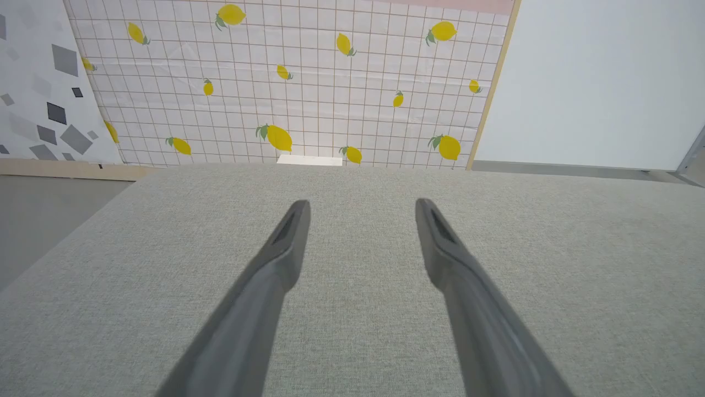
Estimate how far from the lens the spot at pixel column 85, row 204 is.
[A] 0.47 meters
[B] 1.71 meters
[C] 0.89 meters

[C]

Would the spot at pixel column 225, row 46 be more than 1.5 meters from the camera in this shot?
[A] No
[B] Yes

[A]

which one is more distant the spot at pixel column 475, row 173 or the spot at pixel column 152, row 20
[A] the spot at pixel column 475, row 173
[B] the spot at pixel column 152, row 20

[B]

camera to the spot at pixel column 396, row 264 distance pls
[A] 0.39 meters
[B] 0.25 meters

[B]

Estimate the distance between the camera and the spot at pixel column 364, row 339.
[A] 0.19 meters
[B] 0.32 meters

[A]

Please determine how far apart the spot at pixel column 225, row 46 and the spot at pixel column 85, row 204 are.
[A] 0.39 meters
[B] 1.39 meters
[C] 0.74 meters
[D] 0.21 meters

[C]

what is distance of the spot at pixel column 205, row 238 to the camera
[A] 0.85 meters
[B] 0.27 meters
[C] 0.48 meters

[B]

